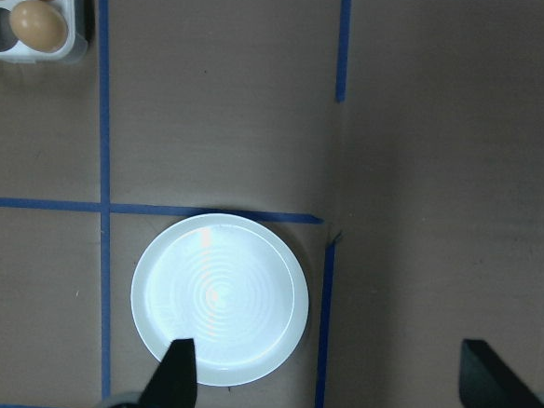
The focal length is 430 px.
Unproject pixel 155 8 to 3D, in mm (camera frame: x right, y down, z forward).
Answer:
(-115, -193, 432)

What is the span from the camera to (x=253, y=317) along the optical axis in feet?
1.52

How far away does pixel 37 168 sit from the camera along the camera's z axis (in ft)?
1.50

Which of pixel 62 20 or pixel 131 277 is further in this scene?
pixel 131 277

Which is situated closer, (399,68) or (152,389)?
(152,389)

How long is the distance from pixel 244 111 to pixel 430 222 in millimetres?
225

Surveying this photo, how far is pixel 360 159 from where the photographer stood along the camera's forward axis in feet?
1.45

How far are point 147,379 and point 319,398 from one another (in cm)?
19.4

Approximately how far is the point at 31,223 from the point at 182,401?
0.41m

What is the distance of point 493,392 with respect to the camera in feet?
0.37

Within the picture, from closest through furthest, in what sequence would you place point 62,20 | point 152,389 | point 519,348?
1. point 152,389
2. point 62,20
3. point 519,348

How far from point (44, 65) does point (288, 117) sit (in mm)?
253

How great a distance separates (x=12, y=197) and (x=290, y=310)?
31.8cm

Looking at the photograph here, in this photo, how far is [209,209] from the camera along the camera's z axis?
1.495 feet

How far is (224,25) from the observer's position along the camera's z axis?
43.1 centimetres

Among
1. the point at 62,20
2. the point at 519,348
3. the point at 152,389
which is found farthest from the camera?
the point at 519,348

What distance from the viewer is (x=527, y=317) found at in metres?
0.45

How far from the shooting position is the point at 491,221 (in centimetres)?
44.3

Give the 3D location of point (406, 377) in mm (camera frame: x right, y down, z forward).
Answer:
(148, 192, 469)

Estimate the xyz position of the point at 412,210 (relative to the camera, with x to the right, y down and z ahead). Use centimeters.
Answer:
(14.6, 0.7, 44.5)

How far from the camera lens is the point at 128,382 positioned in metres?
0.48

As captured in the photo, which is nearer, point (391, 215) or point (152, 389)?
point (152, 389)

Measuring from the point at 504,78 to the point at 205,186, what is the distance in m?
0.32
